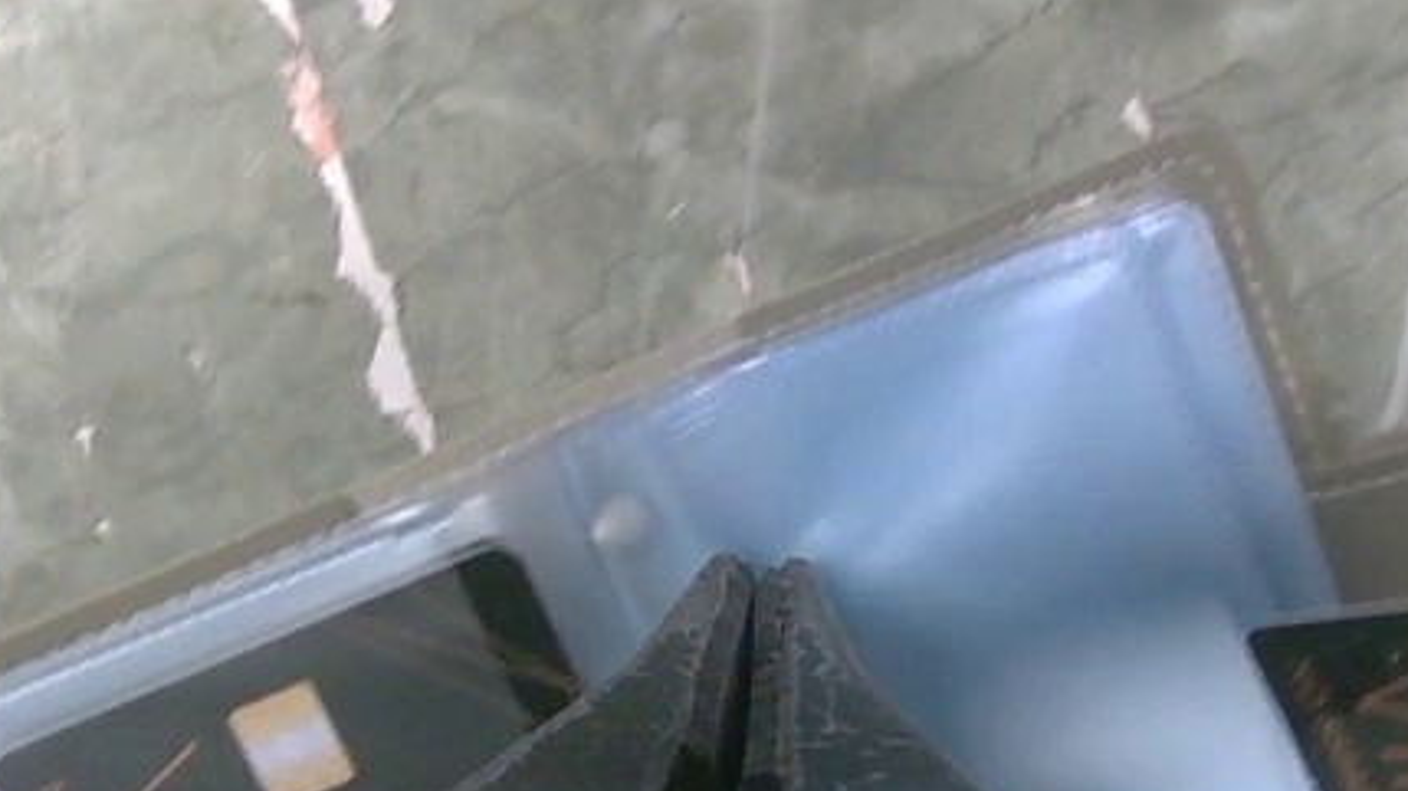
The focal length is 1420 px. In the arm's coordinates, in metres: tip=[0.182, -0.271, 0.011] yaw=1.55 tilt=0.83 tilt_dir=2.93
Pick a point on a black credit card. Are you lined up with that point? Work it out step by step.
Black credit card: at (342, 723)
Where the gripper would land, going straight down: (749, 577)
Offset right in the picture ~ -0.043 m
Offset up in the picture ~ -0.014 m
Picture right, in the arm's axes = (cos(yaw), sin(yaw)) = (cos(1.55), sin(1.55)) = (0.021, 1.000)
Picture up, in the arm's axes = (-sin(yaw), cos(yaw)) = (-1.000, 0.021)
Move = offset right * picture right + offset up * picture up = -0.043 * (0.021, 1.000) + (-0.014) * (-1.000, 0.021) = (0.013, -0.043) m
New position = tip + move = (0.182, -0.271) + (0.013, -0.043) = (0.195, -0.314) m
Distance to move = sqrt(0.013**2 + (-0.043)**2) = 0.045 m
Lined up (within 0.02 m)? 0.045 >= 0.02, so no
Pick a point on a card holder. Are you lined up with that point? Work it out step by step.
Card holder: at (1009, 428)
Where the gripper would land, going straight down: (749, 577)
Offset right in the picture ~ 0.028 m
Offset up in the picture ~ 0.017 m
Picture right, in the arm's axes = (cos(yaw), sin(yaw)) = (cos(1.55), sin(1.55)) = (0.021, 1.000)
Picture up, in the arm's axes = (-sin(yaw), cos(yaw)) = (-1.000, 0.021)
Move = offset right * picture right + offset up * picture up = 0.028 * (0.021, 1.000) + 0.017 * (-1.000, 0.021) = (-0.016, 0.028) m
New position = tip + move = (0.182, -0.271) + (-0.016, 0.028) = (0.166, -0.243) m
Distance to move = sqrt((-0.016)**2 + 0.028**2) = 0.032 m
Lined up (within 0.02 m)? 0.032 >= 0.02, so no
